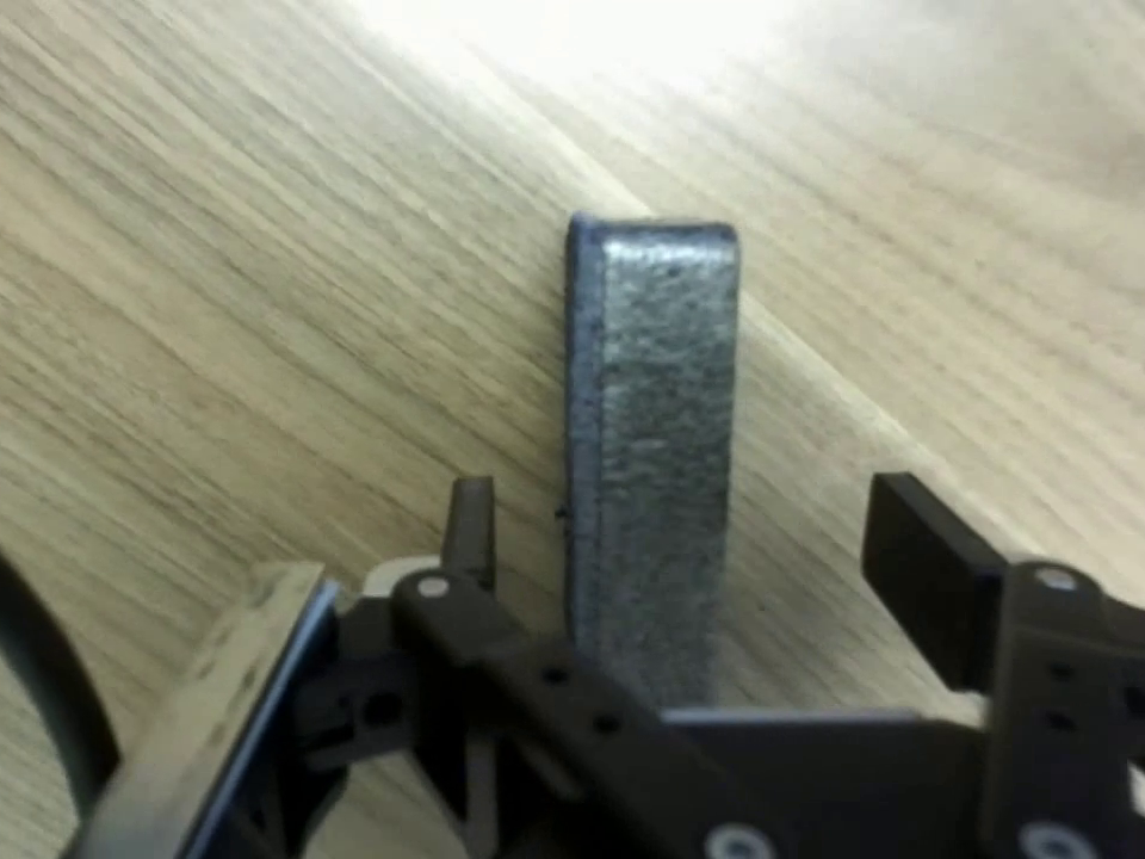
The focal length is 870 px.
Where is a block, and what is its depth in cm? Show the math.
Position in the image: (661, 442)
Edges: (567, 458), (730, 464)
Size in the image = √((730 − 567)² + (464 − 458)²) = 163 px
Real size ≈ 3.2 cm
Depth = focal length × real size / size in the image = 870 × 3.2 / 163 = 17.1 cm
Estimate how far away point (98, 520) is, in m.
0.221
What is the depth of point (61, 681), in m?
0.231
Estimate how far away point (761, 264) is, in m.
0.198
